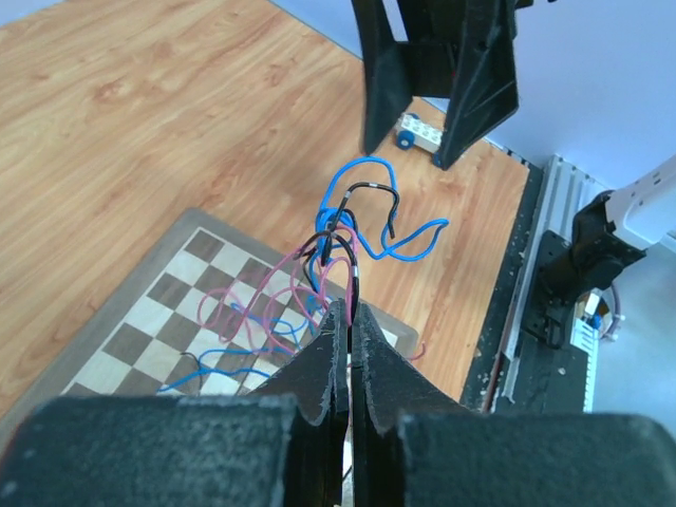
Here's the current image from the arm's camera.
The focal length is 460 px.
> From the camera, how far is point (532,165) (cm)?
Approximately 83.4 cm
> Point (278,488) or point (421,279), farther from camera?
Point (421,279)
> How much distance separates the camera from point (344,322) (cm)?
Approximately 12.0 cm
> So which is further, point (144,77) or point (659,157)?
Point (659,157)
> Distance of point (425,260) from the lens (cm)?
Approximately 59.8 cm
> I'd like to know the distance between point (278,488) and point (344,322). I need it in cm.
Approximately 8.9 cm
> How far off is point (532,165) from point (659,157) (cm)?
Approximately 20.7 cm
